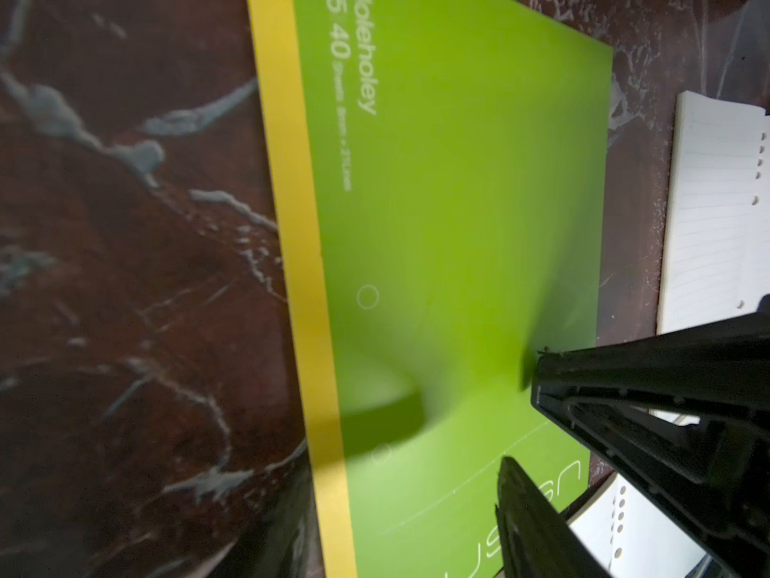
the notebook near (754, 239) offset left or right of the gripper:
Right by 30.8 centimeters
fingertip advance needed to reach the green cover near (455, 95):
6.0 centimeters
distance, fingertips to the page near (719, 129):
28.9 centimeters
